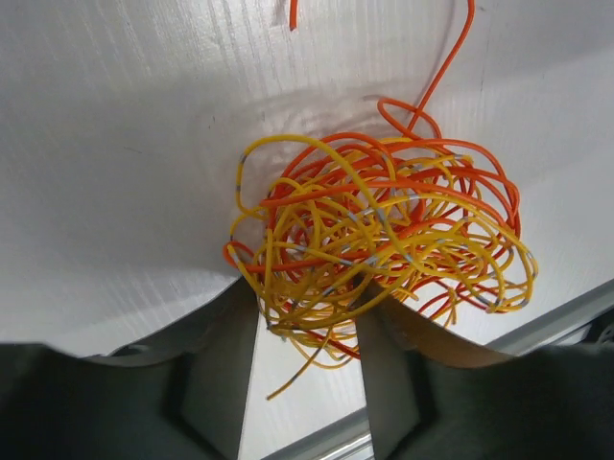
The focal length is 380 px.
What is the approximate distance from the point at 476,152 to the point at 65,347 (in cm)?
17.7

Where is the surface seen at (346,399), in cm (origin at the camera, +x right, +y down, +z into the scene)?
(3.3, 9.7, 23.1)

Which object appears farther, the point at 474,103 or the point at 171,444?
the point at 474,103

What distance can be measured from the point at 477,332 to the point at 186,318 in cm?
21.6

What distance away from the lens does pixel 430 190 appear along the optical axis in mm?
111

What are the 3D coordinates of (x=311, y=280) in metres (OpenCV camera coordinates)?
(0.005, 0.012, 0.114)

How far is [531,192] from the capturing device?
0.610ft

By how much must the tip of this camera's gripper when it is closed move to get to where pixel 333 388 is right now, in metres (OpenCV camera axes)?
(0.025, 0.069, 0.070)

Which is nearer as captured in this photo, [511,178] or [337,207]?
[337,207]

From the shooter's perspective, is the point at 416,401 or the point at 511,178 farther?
the point at 511,178

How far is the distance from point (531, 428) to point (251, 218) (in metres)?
0.108

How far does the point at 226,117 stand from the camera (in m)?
0.112

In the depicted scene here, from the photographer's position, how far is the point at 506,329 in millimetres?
263

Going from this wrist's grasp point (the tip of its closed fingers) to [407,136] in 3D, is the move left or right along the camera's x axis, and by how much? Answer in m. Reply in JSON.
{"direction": "right", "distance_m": 0.042}

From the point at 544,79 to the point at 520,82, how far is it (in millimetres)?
13

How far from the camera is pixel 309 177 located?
0.432 ft

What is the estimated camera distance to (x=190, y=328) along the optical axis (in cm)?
9.0

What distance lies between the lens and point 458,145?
5.36 inches

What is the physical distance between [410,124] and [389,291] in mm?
64

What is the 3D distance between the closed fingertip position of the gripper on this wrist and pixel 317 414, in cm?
12.0

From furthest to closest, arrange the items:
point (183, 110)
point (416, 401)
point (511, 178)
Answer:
point (511, 178) → point (183, 110) → point (416, 401)

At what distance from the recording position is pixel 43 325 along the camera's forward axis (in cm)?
12.9

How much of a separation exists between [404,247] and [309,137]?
0.043 metres

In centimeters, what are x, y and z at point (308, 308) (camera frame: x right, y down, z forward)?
(0.4, 2.0, 11.4)

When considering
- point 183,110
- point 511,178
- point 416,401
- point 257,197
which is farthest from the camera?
point 511,178

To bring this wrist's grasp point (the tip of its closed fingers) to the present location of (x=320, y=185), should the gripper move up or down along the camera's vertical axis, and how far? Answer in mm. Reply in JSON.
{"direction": "up", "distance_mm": 35}

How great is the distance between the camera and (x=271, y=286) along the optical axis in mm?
119
